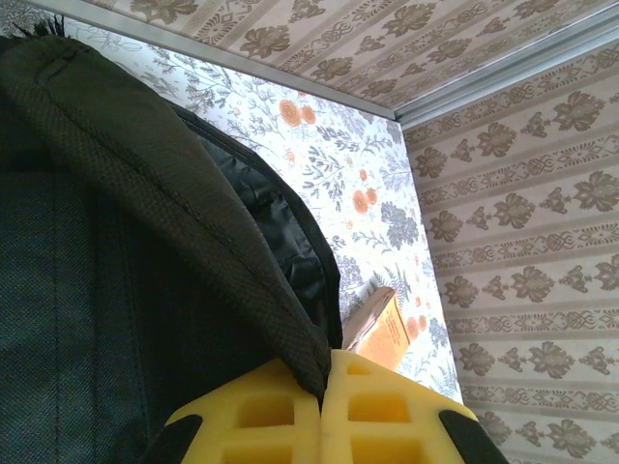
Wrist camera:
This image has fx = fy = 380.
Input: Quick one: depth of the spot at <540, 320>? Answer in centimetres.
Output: Looks like 69.2 centimetres.
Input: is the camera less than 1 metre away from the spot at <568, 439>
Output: Yes.
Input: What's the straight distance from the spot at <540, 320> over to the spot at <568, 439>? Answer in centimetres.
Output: About 21.7 centimetres apart.
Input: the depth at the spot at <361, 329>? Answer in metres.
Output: About 0.505 metres.
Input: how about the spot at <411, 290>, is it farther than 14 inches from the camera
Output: Yes.
